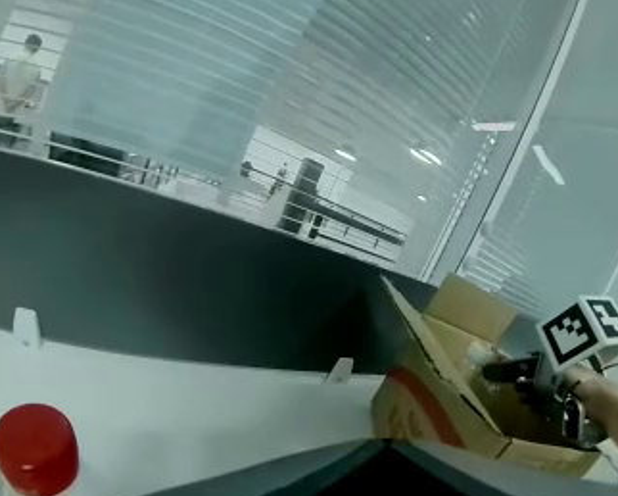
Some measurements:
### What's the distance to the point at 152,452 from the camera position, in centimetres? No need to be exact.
~28cm.

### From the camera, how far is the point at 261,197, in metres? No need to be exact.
~0.50m.

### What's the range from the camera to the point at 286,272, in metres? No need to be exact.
~0.46m.

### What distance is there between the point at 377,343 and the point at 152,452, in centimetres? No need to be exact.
~44cm.

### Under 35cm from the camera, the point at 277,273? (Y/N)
N.

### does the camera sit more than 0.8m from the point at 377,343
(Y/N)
N.

